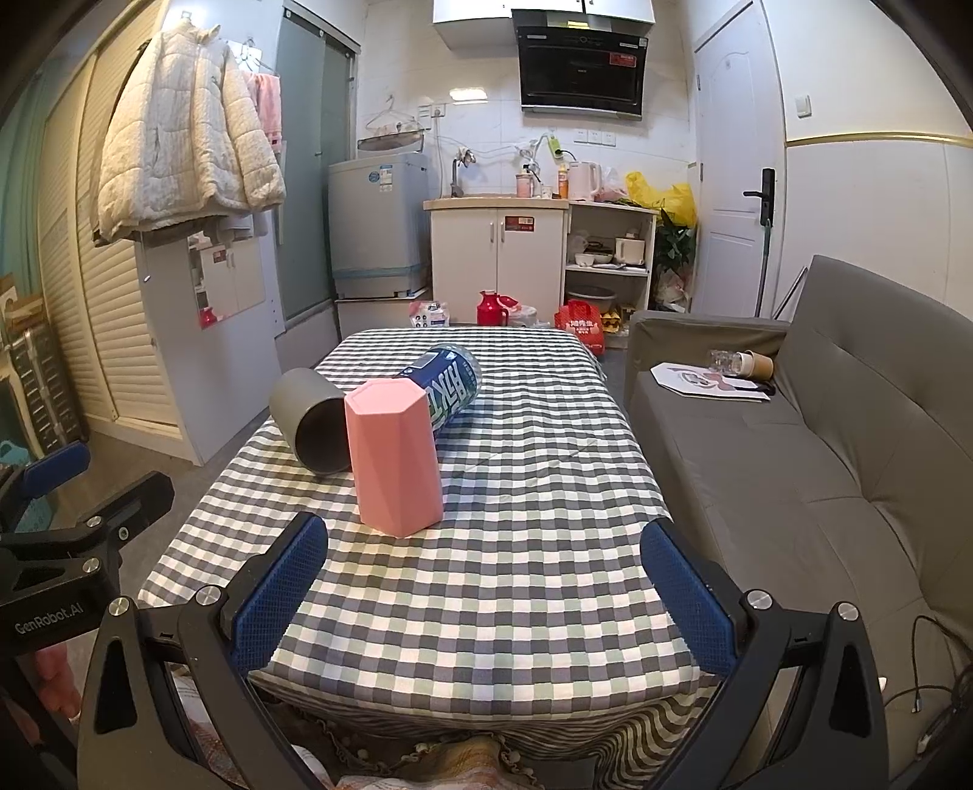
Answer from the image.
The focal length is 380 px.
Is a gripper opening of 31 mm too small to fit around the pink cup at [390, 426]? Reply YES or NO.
YES
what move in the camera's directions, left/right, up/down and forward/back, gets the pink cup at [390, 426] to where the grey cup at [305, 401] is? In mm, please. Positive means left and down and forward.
[90, -16, 65]
